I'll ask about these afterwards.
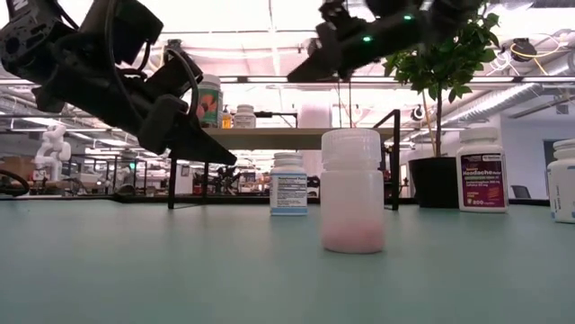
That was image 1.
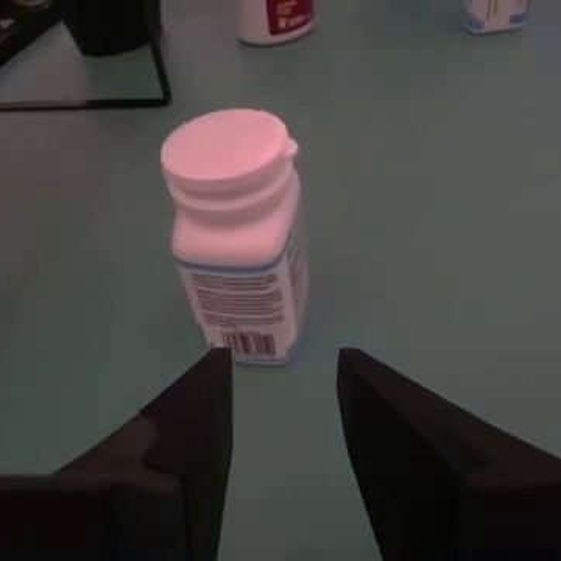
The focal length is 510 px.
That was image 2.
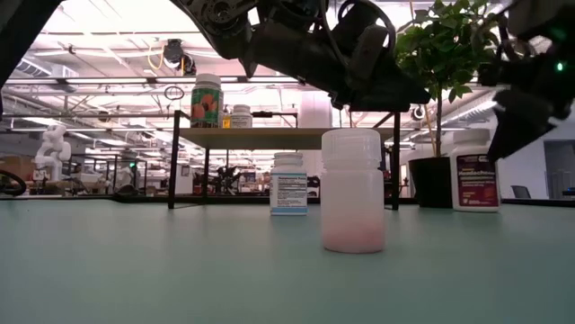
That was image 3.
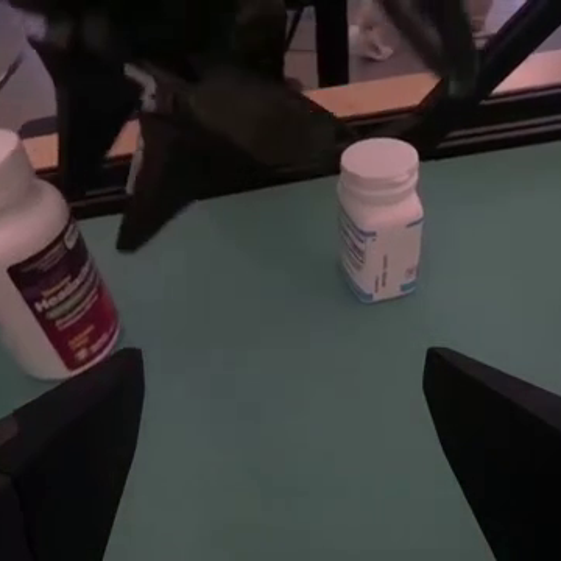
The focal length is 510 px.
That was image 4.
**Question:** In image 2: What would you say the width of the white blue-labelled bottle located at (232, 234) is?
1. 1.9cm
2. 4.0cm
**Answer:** 2

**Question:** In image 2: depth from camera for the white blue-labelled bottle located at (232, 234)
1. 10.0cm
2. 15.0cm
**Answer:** 2

